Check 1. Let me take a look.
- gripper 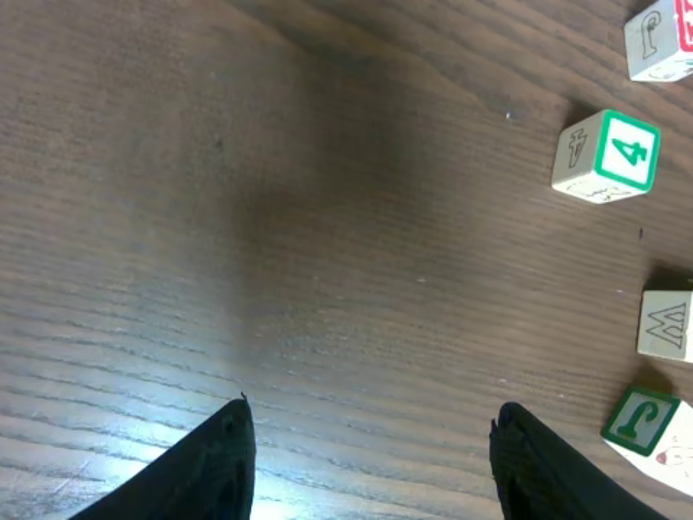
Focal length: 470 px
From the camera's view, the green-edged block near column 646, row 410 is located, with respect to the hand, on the right.
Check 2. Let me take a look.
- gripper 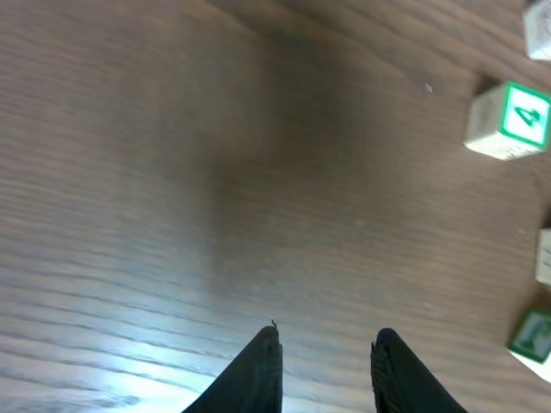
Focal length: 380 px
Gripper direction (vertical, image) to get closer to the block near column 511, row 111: up.
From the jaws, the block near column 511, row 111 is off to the right as seen in the photo.
